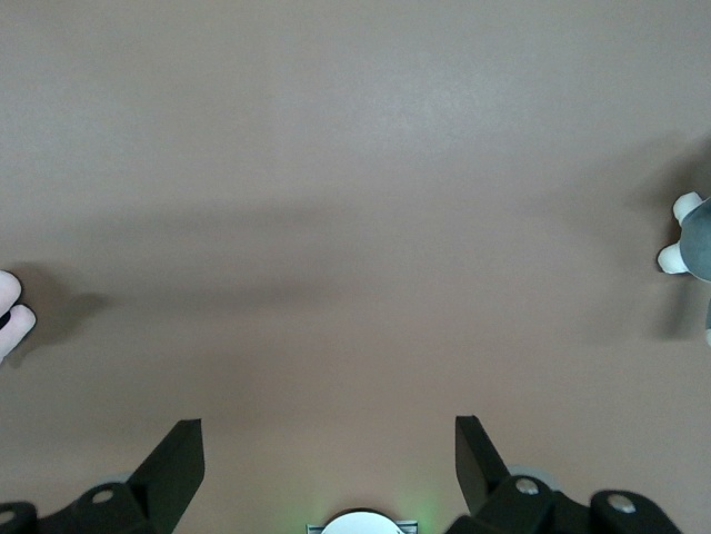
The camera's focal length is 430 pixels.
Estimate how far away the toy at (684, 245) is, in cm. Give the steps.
True span ≈ 10.4 cm
Opposite edges: (684, 195), (684, 273)
Span in the image = 273 - 195 = 78 px
Distance = focal length · true span / span in the image = 430 · 10.4 / 78 = 57.3 cm
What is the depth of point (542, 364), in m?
0.641
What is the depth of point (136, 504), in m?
0.102
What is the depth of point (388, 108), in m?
0.544
